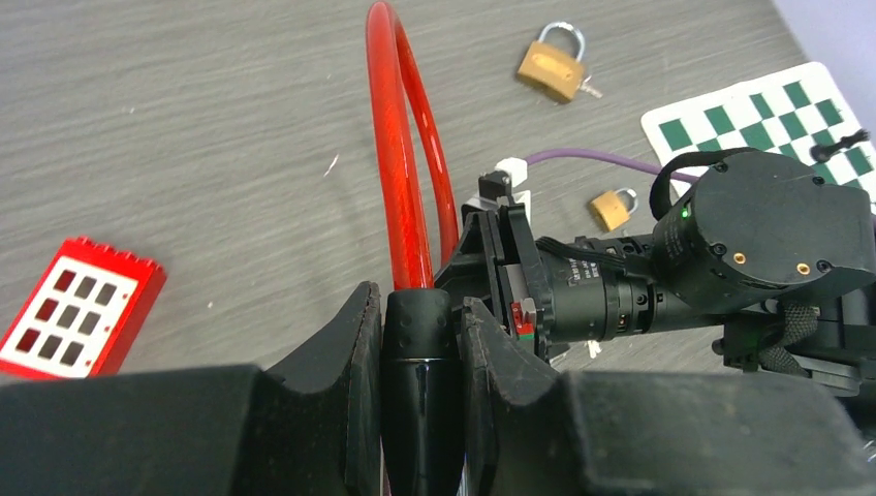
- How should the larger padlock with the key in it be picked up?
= It should be gripped firmly by its body, taking care not to bend the key.
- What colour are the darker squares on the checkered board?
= The darker squares on the checkered board are green.
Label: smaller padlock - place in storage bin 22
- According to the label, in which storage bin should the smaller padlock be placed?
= The smaller padlock should be placed in storage bin 22.
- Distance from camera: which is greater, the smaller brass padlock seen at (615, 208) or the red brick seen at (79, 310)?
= smaller brass padlock
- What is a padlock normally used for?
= A padlock is normally used to secure items such as gates, lockers or boxes against unauthorised opening.
